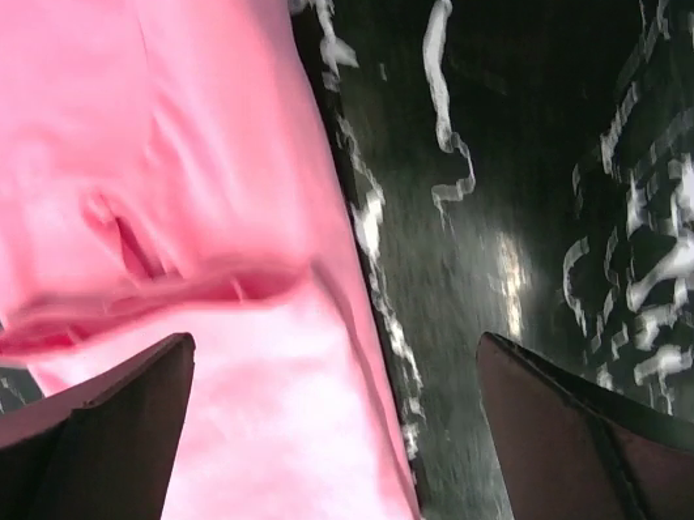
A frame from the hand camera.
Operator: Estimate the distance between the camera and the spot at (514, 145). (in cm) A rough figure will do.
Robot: 19
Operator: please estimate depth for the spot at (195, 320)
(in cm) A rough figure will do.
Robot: 23
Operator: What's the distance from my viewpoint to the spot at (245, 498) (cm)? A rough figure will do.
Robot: 29
